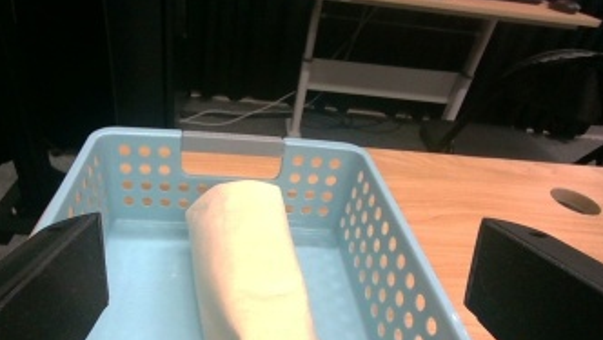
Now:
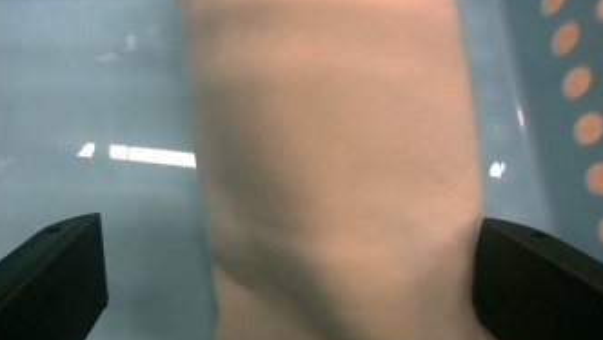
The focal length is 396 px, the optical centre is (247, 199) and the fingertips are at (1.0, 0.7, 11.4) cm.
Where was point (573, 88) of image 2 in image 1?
[373, 312]
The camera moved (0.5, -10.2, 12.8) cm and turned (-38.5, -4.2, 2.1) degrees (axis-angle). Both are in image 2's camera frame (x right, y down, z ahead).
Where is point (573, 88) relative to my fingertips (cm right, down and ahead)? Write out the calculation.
In image 1: (373, 312)
Lens distortion: small
Corrected for the turn = (373, 312) rotated by (38.5, 4.2, -2.1) degrees = (413, 28)
Disparity in x = 413 - 573 = -160 px
Pixels from centre = 413 - 247 = 166 px
Depth = (focal length * move right - pixels from centre * move ahead) / disparity = (396 * 0.5 - 166 * 12.8) / (-160) = (198 - 2124.8) / (-160) = -1926.8 / (-160) = 12.0 cm
Right of the camera = (x - centre x) * depth / focal length = (573 - 247) * 12.0 / 396 = 9.9 cm
Down from the camera = (y - centre y) * depth / focal length = (88 - 199) * 12.0 / 396 = -3.4 cm
From the fingertips = (right, down, depth) - fingertips = (9.9, -3.4, 12.0) - (1.0, 0.7, 11.4) = (8.9, -4.1, 0.6) cm
Would closing now pinch that exact spot? no
